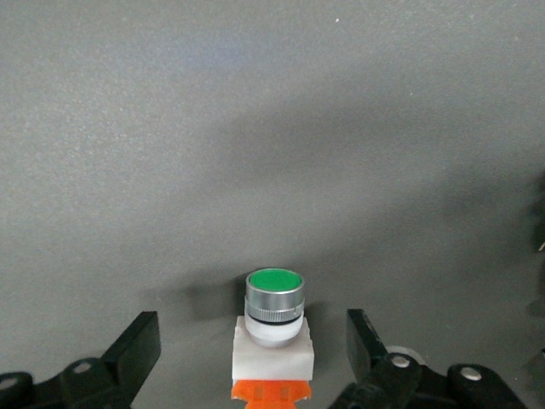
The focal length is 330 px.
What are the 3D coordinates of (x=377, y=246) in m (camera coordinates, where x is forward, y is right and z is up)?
(0.168, 0.052, -0.020)

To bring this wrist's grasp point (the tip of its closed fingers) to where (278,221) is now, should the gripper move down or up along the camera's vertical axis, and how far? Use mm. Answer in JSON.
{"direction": "up", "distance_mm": 56}

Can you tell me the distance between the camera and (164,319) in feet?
0.569

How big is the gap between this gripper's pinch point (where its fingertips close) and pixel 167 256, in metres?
0.058

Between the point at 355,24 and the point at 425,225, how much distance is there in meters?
0.101

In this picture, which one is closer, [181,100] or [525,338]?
[181,100]

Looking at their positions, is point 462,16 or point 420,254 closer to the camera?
point 462,16

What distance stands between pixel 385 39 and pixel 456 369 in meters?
0.131

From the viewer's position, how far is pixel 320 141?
0.505 feet

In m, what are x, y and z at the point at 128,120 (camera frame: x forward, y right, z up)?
(0.148, -0.066, 0.039)

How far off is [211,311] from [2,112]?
133 mm

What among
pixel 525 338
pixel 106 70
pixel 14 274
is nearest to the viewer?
pixel 106 70

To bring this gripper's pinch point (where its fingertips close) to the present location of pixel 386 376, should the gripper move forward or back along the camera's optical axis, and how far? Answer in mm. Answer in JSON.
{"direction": "back", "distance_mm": 65}

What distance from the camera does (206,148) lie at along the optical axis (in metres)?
0.152

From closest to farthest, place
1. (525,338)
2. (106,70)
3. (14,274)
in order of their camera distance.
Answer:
(106,70) → (14,274) → (525,338)

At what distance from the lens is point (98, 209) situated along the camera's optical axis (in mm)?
157

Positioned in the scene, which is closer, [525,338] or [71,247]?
[71,247]

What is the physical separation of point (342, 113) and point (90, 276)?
0.147m

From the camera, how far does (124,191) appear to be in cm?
15.6

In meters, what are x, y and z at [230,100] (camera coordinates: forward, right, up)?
(0.148, -0.020, 0.048)

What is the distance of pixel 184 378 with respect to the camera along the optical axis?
7.20 inches

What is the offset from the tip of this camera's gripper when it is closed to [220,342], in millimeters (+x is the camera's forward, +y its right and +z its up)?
(14, -19, -11)

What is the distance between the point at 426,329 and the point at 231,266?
0.372 feet

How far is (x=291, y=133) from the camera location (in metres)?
0.152

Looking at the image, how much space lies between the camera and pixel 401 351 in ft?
0.604

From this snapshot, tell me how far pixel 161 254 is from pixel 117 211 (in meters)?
0.029

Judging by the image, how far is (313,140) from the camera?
0.154m
